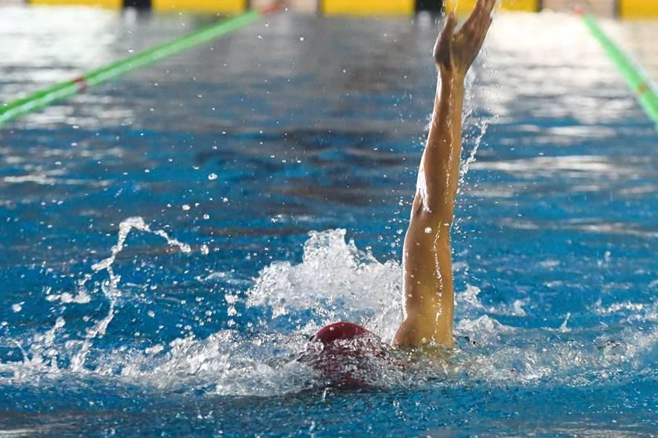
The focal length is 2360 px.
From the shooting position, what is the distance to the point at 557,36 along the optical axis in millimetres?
22873

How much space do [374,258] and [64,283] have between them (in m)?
1.00

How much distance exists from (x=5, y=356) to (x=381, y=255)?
2120 millimetres

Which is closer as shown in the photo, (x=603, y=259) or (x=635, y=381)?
(x=635, y=381)

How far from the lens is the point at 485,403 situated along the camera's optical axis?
476cm

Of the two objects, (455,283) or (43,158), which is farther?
(43,158)

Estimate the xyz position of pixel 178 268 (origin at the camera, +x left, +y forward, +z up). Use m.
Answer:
(0.45, 7.06, -0.15)

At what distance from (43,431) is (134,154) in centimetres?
581

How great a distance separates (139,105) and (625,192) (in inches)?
172

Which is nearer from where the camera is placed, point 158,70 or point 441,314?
point 441,314

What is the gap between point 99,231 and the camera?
7768mm

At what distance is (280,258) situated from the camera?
7267 millimetres

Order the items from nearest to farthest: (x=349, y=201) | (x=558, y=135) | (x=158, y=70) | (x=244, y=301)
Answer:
1. (x=244, y=301)
2. (x=349, y=201)
3. (x=558, y=135)
4. (x=158, y=70)

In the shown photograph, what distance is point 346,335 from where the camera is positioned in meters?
4.61

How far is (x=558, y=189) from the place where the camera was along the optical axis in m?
9.13

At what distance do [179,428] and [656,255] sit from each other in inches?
131

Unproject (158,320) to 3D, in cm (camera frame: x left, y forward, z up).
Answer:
(44, 613, -26)

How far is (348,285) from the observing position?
6.64 meters

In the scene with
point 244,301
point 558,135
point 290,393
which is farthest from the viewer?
point 558,135

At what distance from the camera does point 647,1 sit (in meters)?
31.2

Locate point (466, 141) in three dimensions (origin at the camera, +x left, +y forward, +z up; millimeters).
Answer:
(-618, 10628, 348)

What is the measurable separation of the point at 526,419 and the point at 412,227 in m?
0.90

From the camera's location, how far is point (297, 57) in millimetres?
17675
